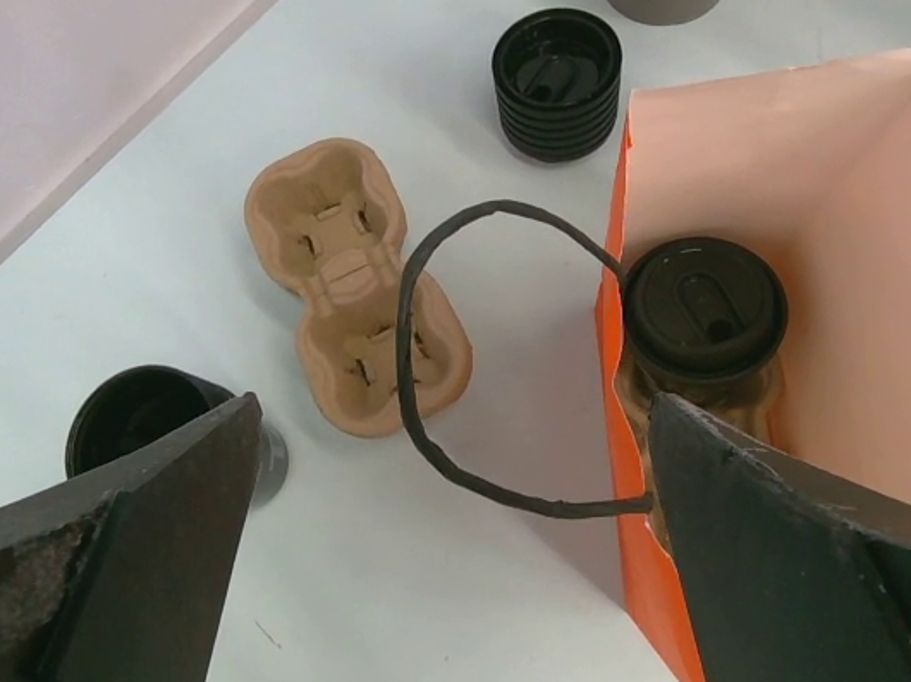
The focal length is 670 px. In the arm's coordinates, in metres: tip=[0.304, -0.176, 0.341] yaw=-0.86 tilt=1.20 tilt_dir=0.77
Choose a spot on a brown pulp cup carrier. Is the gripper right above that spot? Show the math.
Brown pulp cup carrier: at (325, 220)
Where the gripper would land: (526, 501)
Gap right in the image ≈ -0.145 m
Gap up in the image ≈ 0.208 m
Image right, in the arm's axes = (cos(yaw), sin(yaw)) = (cos(-0.86), sin(-0.86)) = (0.652, -0.758)
Image up, in the arm's axes = (-sin(yaw), cos(yaw)) = (0.758, 0.652)
Move = gap right × image right + gap up × image up = -0.145 × (0.652, -0.758) + 0.208 × (0.758, 0.652) = (0.063, 0.246) m
Target = tip + move = (0.304, -0.176) + (0.063, 0.246) = (0.367, 0.070) m
Length of the move = √(0.063² + 0.246²) = 0.254 m
Lined up (within 0.02 m)? 0.254 ≥ 0.02, so no
